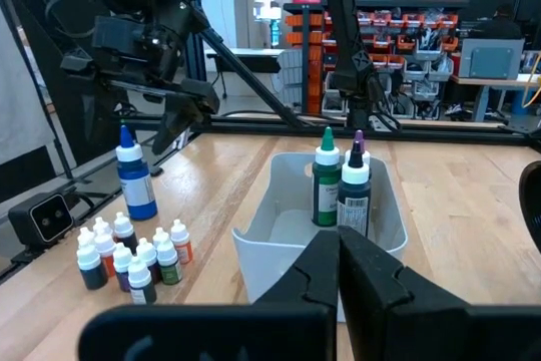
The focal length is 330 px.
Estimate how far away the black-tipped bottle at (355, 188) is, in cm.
33.0
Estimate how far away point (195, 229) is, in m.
0.40
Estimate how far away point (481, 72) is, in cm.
204.6
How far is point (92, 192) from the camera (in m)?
2.28
